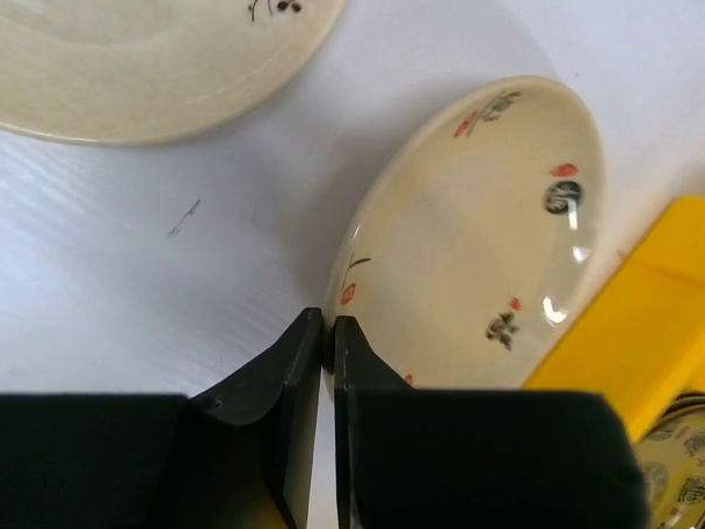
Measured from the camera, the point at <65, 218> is 142 millimeters away.
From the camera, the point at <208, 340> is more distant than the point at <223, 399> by 97 millimeters.
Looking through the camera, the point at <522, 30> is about 183 millimeters away.
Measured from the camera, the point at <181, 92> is 142 millimeters away.
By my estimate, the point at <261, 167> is 160 millimeters from the camera.
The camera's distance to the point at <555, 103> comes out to 179 millimeters.
